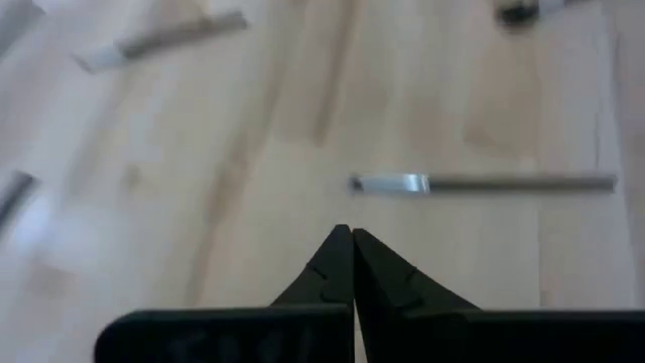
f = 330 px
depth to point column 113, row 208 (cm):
22.1
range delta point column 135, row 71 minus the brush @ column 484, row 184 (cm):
6.9
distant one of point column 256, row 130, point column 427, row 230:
point column 256, row 130
